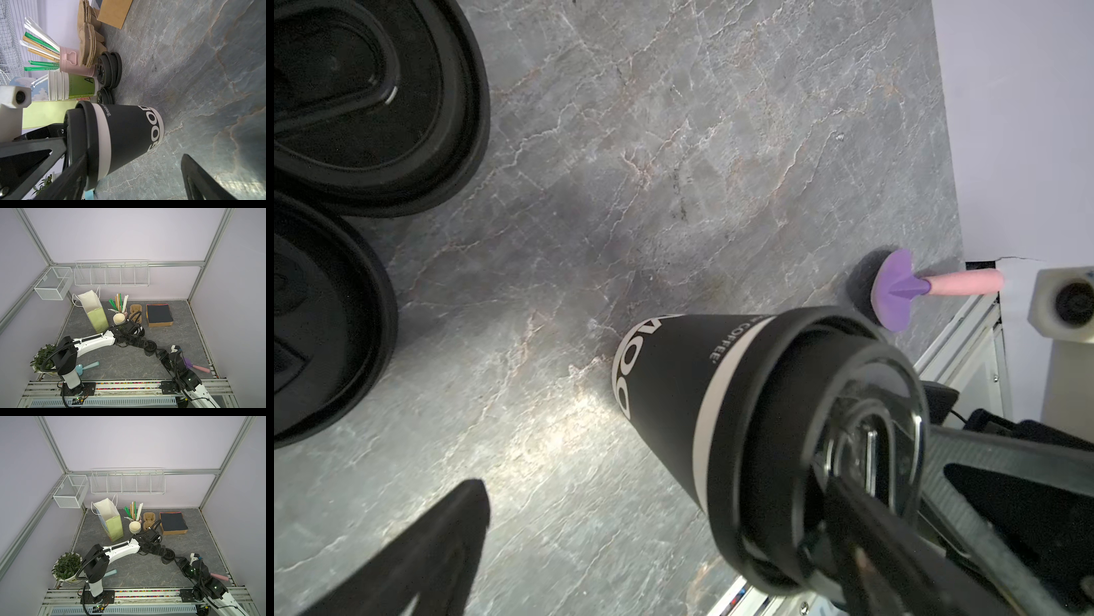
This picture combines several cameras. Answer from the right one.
(1) does the purple-headed scoop @ (896, 287) fall within 0.7 m of gripper tips
Answer yes or no.
Solution: yes
